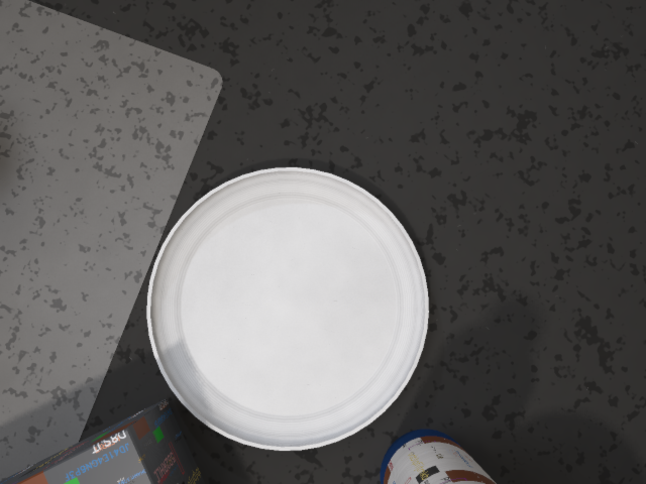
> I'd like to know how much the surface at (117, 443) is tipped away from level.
0 deg
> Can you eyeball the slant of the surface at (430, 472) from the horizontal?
90 deg
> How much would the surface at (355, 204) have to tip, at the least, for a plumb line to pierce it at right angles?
22 deg
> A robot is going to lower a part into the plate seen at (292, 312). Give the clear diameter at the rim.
0.165 metres
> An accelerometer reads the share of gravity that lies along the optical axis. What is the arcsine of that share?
85 deg
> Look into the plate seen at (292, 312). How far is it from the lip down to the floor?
0.010 metres
